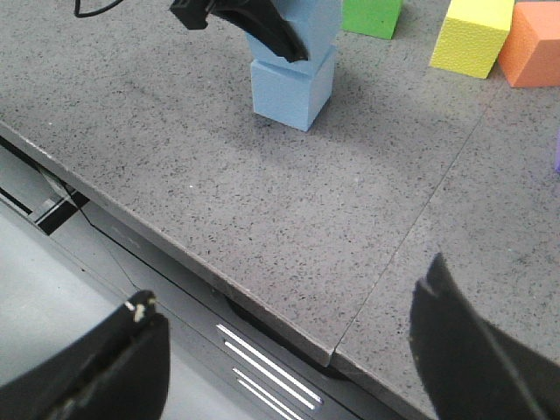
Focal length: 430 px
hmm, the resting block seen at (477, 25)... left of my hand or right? right
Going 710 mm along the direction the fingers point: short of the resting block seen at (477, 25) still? no
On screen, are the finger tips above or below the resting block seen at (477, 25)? below
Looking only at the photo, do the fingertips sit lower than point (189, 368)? no
